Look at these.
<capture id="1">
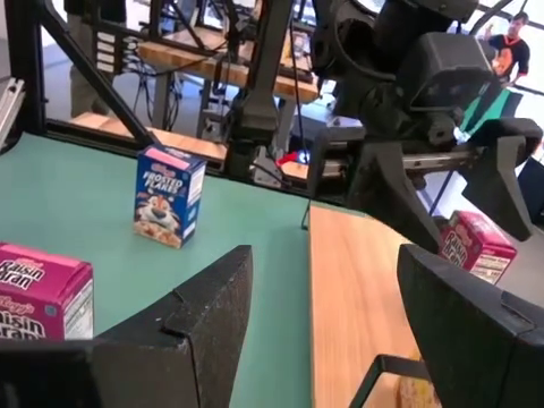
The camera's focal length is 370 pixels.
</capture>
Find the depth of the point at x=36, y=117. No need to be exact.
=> approximately 654 mm
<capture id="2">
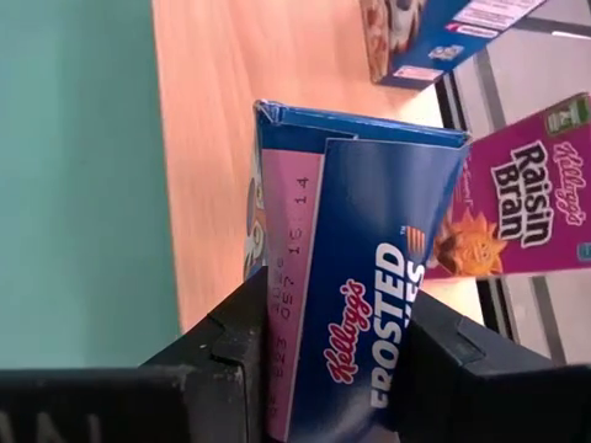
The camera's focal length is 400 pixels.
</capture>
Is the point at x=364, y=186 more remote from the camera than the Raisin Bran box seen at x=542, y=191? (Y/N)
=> N
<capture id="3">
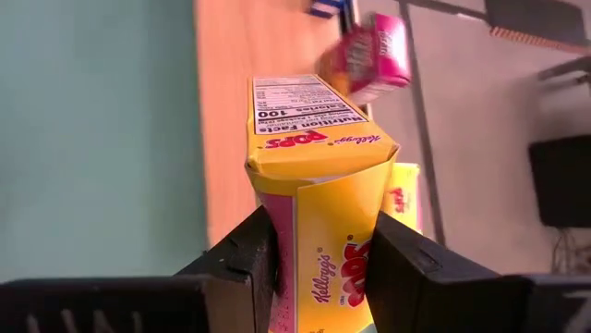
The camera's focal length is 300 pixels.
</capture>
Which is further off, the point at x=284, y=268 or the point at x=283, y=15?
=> the point at x=283, y=15
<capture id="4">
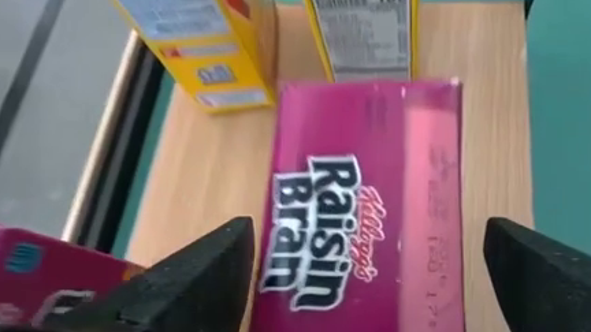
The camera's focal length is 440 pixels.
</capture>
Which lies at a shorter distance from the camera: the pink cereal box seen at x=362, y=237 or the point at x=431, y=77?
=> the pink cereal box seen at x=362, y=237
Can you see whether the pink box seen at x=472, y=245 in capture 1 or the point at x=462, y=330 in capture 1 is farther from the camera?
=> the pink box seen at x=472, y=245 in capture 1
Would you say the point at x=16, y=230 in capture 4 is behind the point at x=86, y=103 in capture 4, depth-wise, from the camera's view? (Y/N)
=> N
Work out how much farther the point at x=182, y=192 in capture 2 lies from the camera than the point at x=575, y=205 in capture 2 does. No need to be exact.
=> approximately 54 mm
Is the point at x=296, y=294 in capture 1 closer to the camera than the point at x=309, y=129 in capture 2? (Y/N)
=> N
